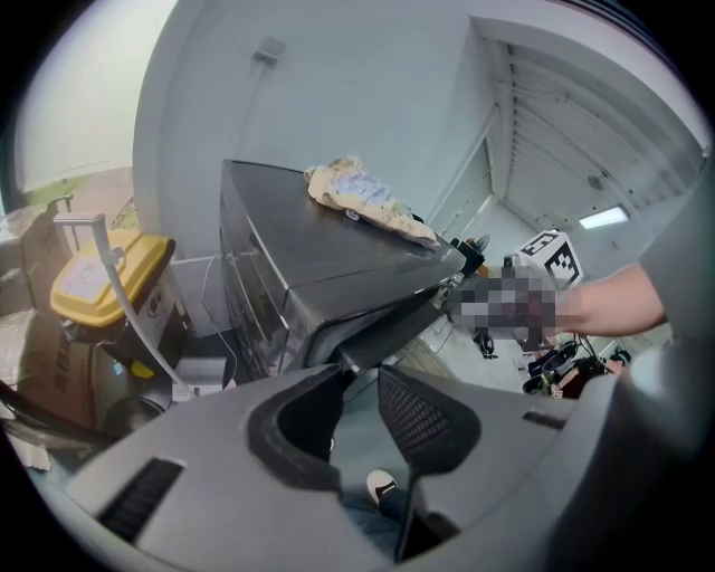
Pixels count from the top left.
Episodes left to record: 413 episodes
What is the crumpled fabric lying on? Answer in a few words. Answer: A dark, flat-topped cabinet
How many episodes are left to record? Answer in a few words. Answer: 413 episodes
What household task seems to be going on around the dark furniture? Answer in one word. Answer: Cleaning
How distant is the spot at <391, 325> from the surface at <237, 381>? Tell me briefly. Answer: About 892 mm, straight-line.
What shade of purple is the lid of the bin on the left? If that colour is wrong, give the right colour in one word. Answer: Yellow
